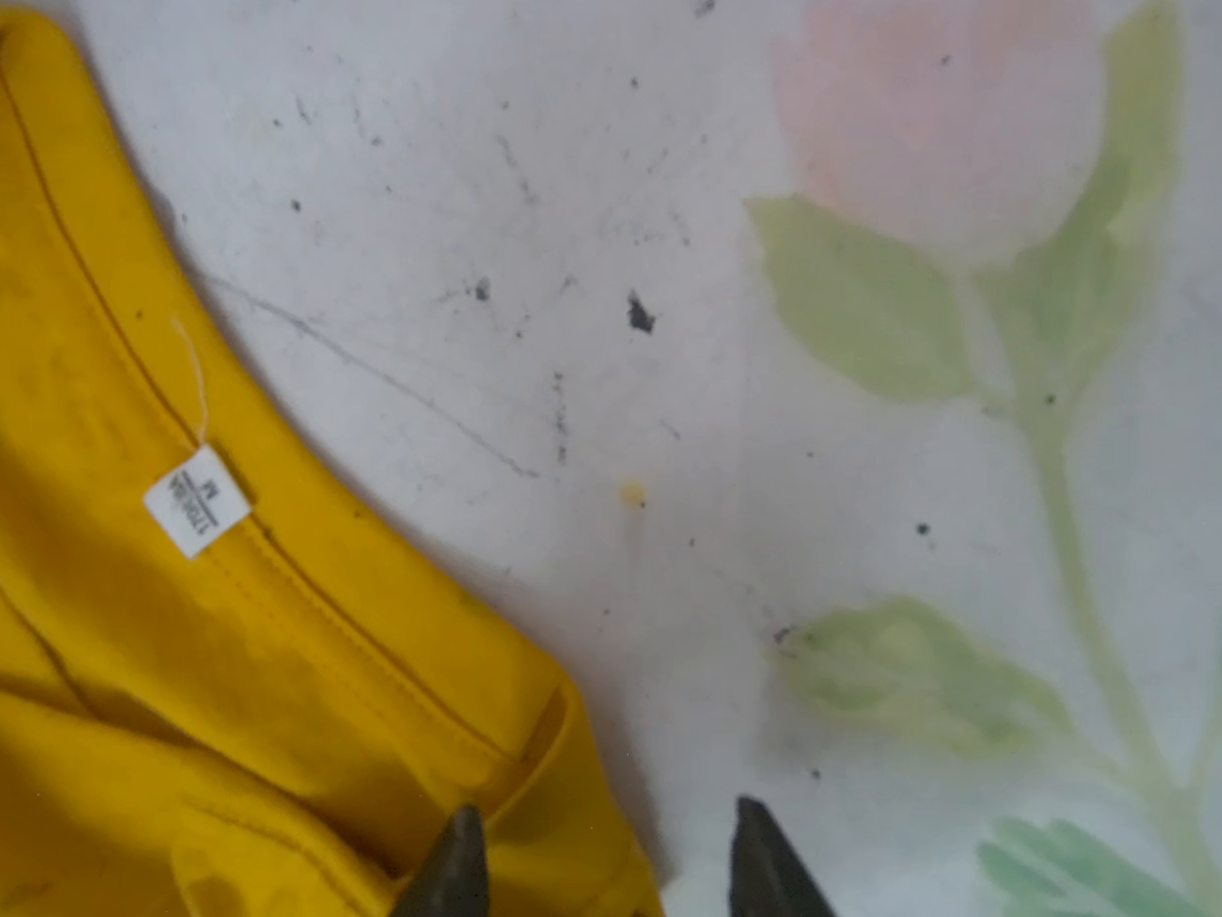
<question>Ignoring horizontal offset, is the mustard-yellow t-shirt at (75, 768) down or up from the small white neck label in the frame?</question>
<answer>down</answer>
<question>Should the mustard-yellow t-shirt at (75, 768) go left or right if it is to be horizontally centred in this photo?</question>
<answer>right</answer>
